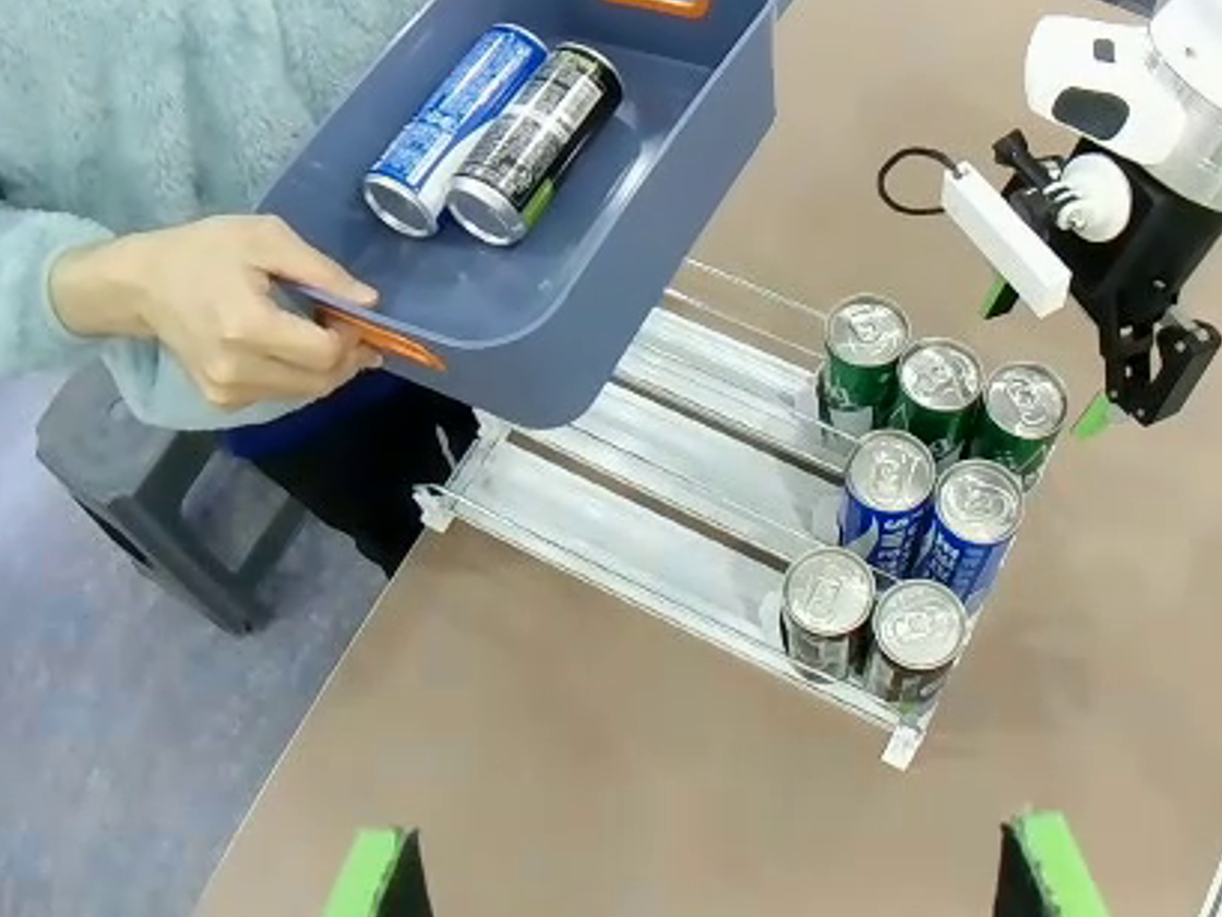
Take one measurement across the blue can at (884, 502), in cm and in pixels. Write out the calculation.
True span ≈ 4.9 cm
Edge pixels: (842, 496), (928, 509)
Span in pixels = √((928 - 842)² + (509 - 496)²) = 87 px
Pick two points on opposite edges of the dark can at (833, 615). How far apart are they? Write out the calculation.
True span ≈ 4.7 cm
Edge pixels: (784, 615), (870, 615)
Span in pixels = 870 - 784 = 86 px
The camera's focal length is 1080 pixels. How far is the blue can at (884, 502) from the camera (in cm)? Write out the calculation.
Distance from the camera = focal length · true span / span in pixels = 1080 · 4.9 / 87 = 60.8 cm
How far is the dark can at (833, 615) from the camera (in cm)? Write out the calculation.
Distance from the camera = focal length · true span / span in pixels = 1080 · 4.7 / 86 = 59.0 cm
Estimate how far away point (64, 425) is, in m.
1.395
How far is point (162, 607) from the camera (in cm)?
171.7
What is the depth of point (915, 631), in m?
0.576
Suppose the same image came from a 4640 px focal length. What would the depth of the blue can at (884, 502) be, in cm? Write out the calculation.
Distance from the camera = focal length · true span / span in pixels = 4640 · 4.9 / 87 = 261.3 cm
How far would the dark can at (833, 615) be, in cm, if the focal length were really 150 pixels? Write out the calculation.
Distance from the camera = focal length · true span / span in pixels = 150 · 4.7 / 86 = 8.2 cm
